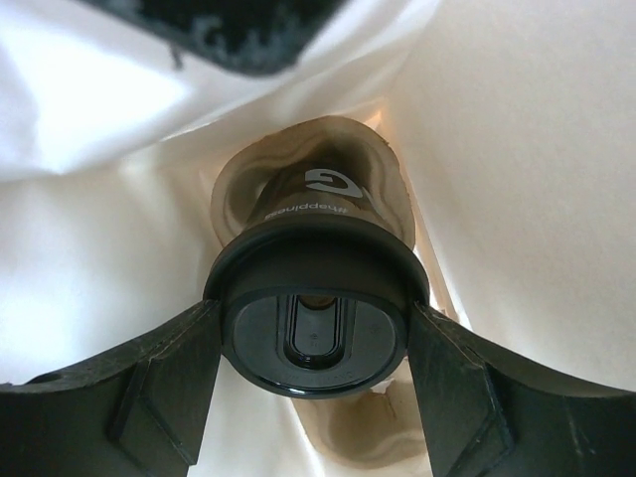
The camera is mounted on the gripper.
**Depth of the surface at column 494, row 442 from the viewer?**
About 0.073 m

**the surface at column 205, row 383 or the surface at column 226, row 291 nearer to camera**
The surface at column 205, row 383

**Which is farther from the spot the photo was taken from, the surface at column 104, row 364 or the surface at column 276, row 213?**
The surface at column 276, row 213

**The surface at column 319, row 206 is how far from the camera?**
About 0.147 m

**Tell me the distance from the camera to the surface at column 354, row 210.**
About 0.147 m

